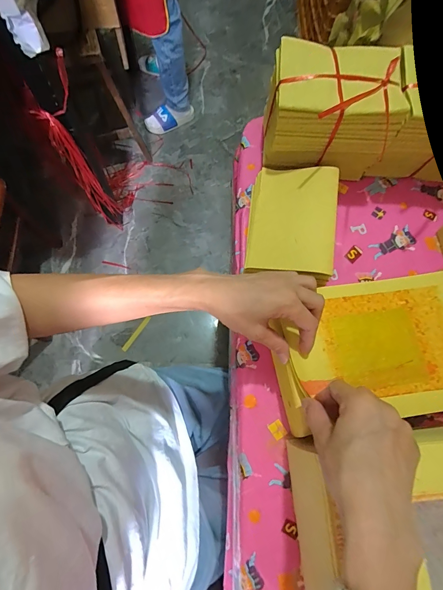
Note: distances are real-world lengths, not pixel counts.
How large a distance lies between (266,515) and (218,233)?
1065 mm

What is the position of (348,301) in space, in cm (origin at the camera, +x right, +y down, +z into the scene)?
(15.7, 0.8, 38.5)

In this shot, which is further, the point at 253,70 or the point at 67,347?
the point at 253,70

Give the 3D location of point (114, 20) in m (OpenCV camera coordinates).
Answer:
(-0.325, -0.836, 0.948)

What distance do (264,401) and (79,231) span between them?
3.826ft

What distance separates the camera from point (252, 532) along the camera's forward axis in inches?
14.23

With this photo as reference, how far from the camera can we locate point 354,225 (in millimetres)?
494

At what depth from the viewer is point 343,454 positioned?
9.25 inches

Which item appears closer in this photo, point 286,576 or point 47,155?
point 286,576

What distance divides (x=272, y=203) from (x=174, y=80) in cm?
111.9

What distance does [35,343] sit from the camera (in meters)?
1.118

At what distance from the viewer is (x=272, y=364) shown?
16.69 inches

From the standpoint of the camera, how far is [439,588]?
0.254 metres

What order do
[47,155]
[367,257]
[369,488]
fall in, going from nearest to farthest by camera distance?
[369,488] < [367,257] < [47,155]

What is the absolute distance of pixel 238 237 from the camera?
49.4cm

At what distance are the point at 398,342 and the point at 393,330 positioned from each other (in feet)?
0.050

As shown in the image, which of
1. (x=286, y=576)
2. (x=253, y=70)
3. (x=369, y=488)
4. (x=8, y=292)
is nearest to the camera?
(x=369, y=488)

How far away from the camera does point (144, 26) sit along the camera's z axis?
42.59 inches

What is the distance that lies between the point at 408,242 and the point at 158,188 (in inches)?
43.27

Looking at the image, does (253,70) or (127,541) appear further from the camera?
(253,70)

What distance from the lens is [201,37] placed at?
1.527 meters

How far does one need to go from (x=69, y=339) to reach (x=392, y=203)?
110.4 centimetres

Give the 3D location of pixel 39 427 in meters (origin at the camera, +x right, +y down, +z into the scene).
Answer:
(-0.188, 0.137, 0.323)
